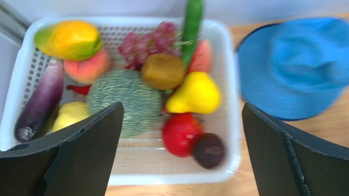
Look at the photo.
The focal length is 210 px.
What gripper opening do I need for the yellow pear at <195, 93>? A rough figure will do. 0.07 metres
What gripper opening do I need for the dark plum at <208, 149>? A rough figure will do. 0.05 metres
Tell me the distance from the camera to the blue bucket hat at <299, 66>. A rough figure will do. 0.35 metres
